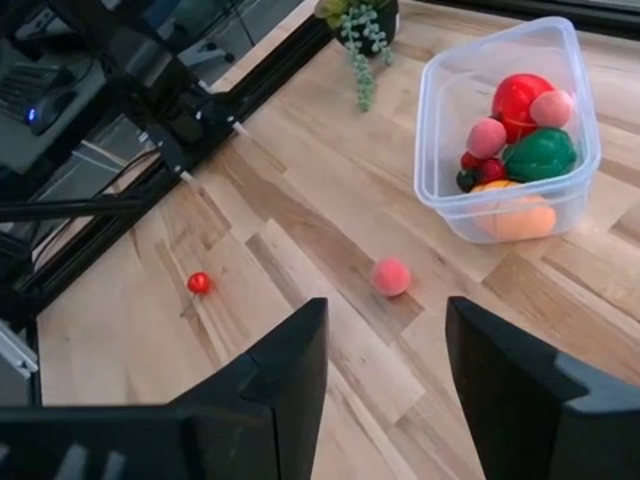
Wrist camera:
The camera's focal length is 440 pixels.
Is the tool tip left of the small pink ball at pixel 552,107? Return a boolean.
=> True
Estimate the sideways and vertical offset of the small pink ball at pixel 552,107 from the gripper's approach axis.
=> Right by 14.1 cm, up by 3.5 cm
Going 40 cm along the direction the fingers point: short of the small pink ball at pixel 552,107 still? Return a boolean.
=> False
